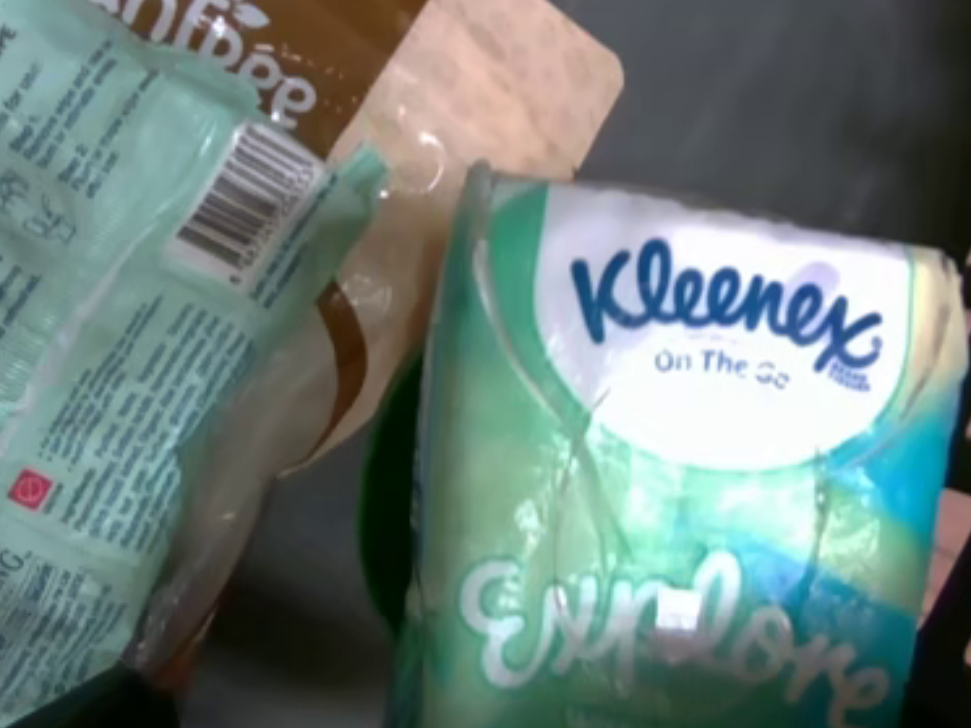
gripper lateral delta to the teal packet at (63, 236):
7.2 cm to the left
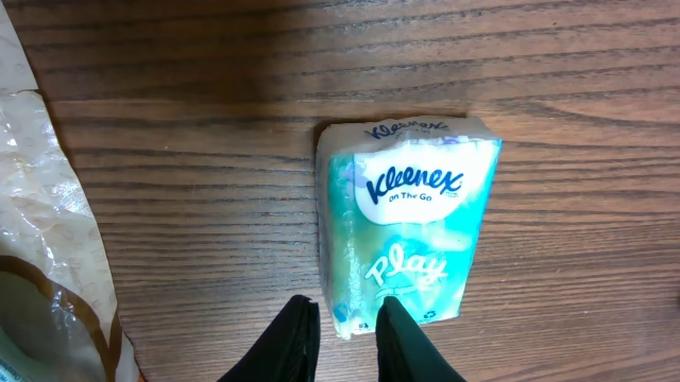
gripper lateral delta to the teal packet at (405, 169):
1.9 cm to the right
